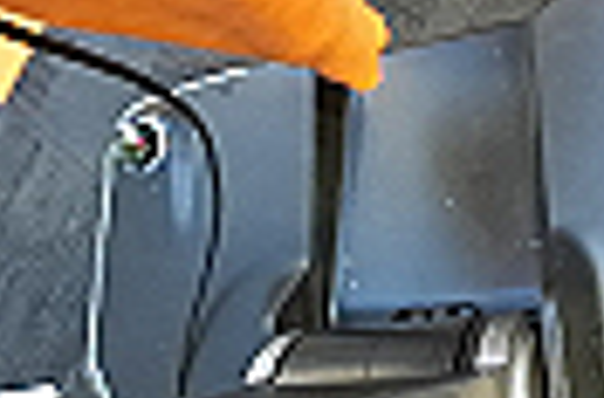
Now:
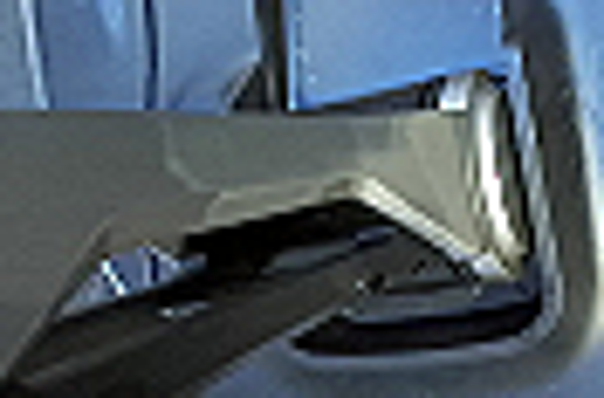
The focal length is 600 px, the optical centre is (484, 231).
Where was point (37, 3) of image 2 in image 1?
[116, 184]
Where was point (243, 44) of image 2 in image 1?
[295, 251]
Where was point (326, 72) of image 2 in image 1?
[367, 278]
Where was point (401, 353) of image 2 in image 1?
out of view
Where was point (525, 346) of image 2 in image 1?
out of view
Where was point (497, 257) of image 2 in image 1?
out of view
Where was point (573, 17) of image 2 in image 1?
out of view
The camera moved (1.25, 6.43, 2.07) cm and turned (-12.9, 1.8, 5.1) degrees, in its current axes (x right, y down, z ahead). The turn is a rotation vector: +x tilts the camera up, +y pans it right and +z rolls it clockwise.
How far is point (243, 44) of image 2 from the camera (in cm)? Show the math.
Match in image 1: (295, 251)
Lens distortion: small
With the camera's turn undone = (295, 251) rotated by (12.9, -1.8, -5.1) degrees = (267, 132)
Shift in y = 132 - 44 = 88 px
Pixels from centre = 132 - 231 = -99 px
Depth = (focal length × move down - pixels from centre × move ahead) / shift = (600 × 6.43 - (-99) × 2.07) / 88 = (3858 - (-204.93)) / 88 = 4062.93 / 88 = 46.2 cm
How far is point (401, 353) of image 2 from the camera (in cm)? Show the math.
Match in image 1: out of view, so can't triangulate
Estimated depth ≈ 42.3 cm
